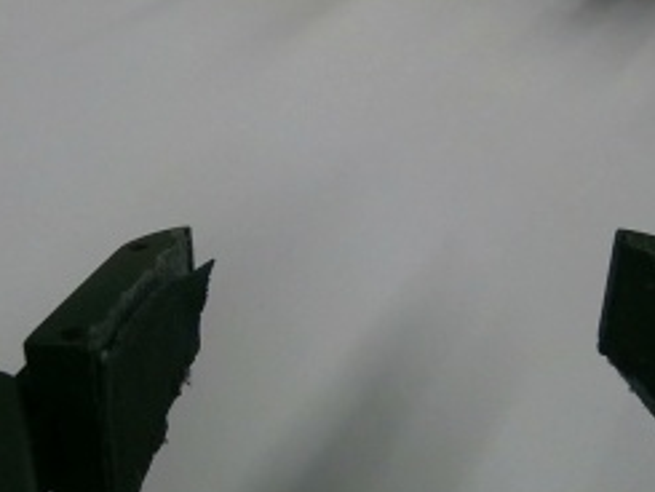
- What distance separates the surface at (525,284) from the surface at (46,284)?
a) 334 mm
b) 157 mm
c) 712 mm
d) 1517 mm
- b
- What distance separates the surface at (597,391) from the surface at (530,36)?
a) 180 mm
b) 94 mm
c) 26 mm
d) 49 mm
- a
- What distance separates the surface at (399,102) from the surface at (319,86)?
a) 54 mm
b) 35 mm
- b
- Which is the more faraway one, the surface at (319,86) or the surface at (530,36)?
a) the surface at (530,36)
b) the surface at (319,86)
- a
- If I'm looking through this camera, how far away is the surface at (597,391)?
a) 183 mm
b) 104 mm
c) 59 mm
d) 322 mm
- a
